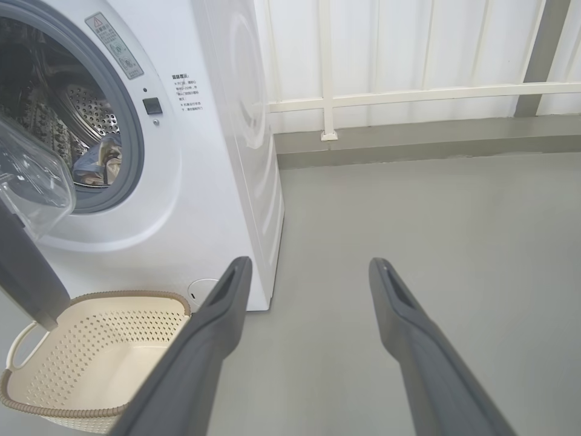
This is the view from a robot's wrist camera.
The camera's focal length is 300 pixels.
Question: how far behind point x=180, y=232, depth-wise, is point x=305, y=71?
Answer: about 29.5 inches

Question: Under 26 inches from the camera, point x=341, y=419? (yes/no)
Answer: yes

Question: depth from camera for point x=205, y=172
Answer: about 18.8 inches

Question: depth from camera for point x=80, y=290
Answer: about 25.8 inches

Question: What depth would a depth sensor at the camera report for point x=506, y=100?
Answer: about 53.2 inches

Question: what depth is point x=548, y=101 at
Answer: about 52.1 inches

